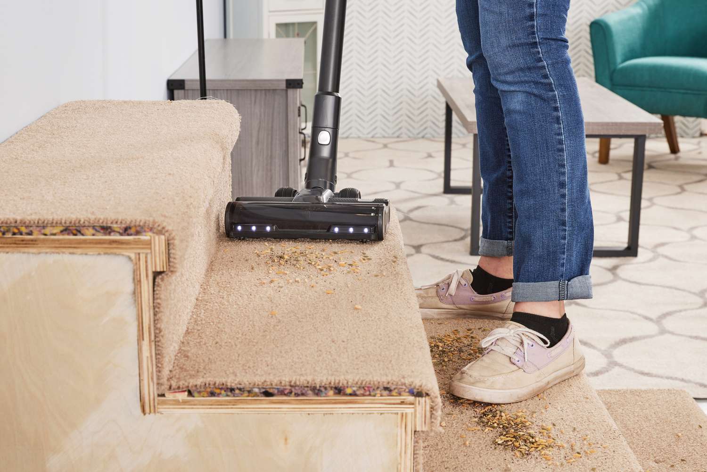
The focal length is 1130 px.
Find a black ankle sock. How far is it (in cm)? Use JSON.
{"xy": [544, 325], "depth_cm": 185.5}
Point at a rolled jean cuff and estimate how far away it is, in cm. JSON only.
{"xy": [553, 290], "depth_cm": 182.6}
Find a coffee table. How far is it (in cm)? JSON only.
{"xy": [596, 126], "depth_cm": 289.3}
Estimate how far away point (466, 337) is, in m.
2.035
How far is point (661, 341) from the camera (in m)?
2.487
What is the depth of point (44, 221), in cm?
141.5
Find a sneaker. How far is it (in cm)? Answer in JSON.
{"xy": [517, 365], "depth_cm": 181.4}
